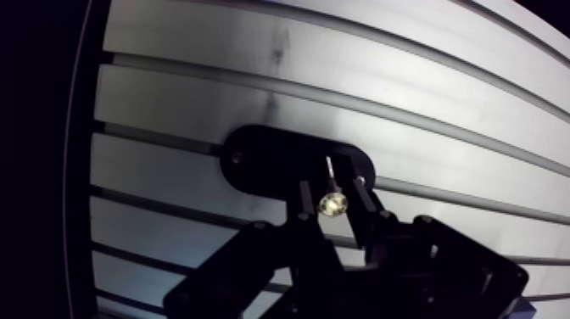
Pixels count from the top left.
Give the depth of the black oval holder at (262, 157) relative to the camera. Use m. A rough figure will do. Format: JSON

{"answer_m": 0.20}

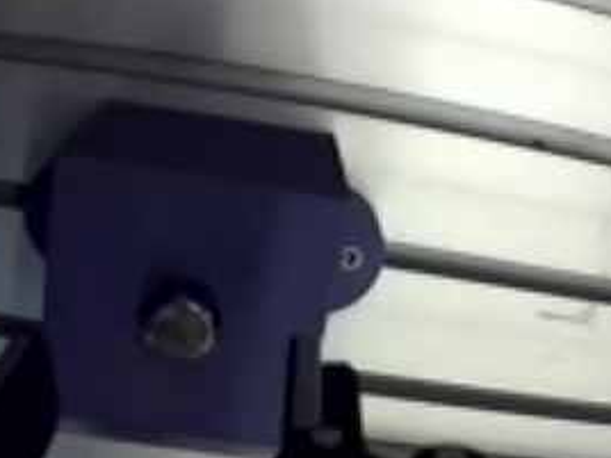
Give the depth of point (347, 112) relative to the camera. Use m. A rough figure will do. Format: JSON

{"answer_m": 0.28}

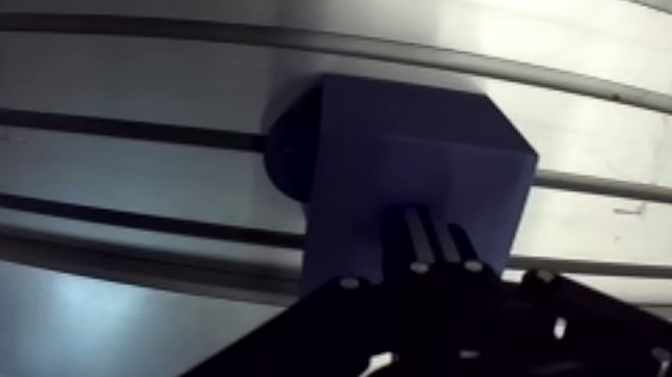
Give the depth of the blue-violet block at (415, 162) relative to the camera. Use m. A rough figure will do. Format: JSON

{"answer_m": 0.17}

